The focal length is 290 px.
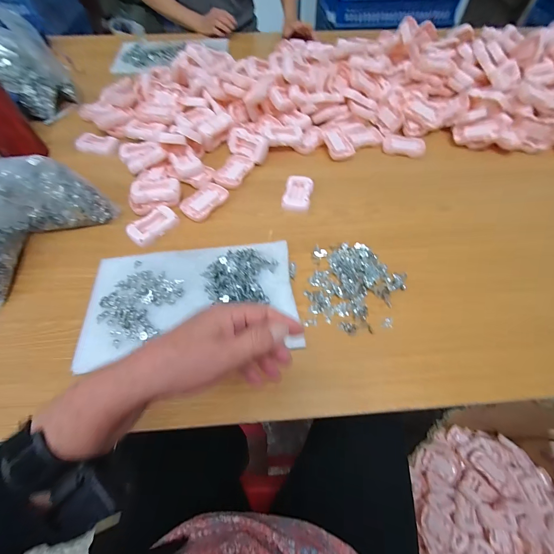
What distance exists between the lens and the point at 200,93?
0.679 m

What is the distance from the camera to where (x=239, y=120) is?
661 mm

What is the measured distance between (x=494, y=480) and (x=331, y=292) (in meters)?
0.798

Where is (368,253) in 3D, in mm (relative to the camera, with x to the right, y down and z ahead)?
(155, -40, 485)

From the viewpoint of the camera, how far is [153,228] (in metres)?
0.504

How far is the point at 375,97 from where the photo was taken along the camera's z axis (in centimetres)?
69.8

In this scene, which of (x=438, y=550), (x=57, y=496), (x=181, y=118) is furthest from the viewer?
(x=438, y=550)

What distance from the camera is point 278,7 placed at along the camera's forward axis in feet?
3.714

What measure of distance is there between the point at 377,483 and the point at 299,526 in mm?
186

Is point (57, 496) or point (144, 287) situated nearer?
point (57, 496)

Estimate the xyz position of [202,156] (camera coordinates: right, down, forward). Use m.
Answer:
(-0.162, -0.262, 0.621)

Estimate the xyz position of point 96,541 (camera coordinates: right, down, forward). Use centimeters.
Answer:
(-25.6, 37.4, 40.5)

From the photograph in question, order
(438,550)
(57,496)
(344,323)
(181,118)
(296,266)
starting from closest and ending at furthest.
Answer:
(57,496) → (344,323) → (296,266) → (181,118) → (438,550)

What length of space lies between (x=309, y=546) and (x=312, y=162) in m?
0.633

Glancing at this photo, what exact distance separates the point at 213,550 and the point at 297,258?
0.385 meters

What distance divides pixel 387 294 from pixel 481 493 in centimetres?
75.0

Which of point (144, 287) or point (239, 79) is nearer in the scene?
point (144, 287)

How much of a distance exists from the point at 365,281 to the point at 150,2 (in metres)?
1.277

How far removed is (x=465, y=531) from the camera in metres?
0.748

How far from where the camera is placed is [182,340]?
0.732 feet

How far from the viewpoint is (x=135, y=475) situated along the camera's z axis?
455 millimetres

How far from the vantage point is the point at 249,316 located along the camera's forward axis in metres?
0.262
